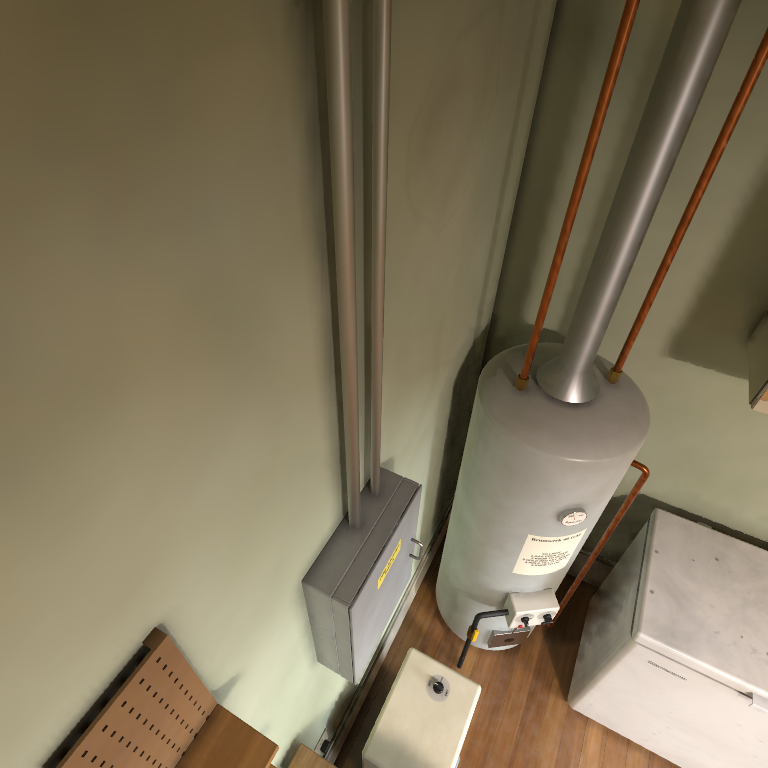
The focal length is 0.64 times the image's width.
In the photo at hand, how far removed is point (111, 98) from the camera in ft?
1.091

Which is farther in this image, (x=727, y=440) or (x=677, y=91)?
(x=727, y=440)

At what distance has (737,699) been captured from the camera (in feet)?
4.992

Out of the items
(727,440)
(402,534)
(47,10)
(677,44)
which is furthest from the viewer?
(727,440)

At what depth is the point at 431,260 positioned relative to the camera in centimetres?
102.8

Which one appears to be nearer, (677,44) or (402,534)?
(677,44)

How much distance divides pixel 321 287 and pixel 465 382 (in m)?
1.236

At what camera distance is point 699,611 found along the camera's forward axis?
63.21 inches

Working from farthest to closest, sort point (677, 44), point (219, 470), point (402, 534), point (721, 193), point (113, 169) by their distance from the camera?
1. point (721, 193)
2. point (402, 534)
3. point (677, 44)
4. point (219, 470)
5. point (113, 169)

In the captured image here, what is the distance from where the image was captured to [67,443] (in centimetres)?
39.3

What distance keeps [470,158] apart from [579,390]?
696mm

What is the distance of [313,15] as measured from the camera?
47.7cm

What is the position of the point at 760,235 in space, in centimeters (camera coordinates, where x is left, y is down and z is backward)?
(-98.0, -38.7, -130.4)

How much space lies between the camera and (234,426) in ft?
1.942

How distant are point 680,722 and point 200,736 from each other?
1.794 m

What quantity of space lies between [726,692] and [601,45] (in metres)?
1.862

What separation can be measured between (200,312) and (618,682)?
2.013 m

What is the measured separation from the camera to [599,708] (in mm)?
1985

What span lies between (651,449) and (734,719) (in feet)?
2.876

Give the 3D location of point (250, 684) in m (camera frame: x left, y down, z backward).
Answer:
(0.246, 0.554, -0.923)

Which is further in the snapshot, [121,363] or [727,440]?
[727,440]

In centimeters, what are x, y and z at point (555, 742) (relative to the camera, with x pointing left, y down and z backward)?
(-70.3, 146.9, -205.2)

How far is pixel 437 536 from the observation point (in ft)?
8.102
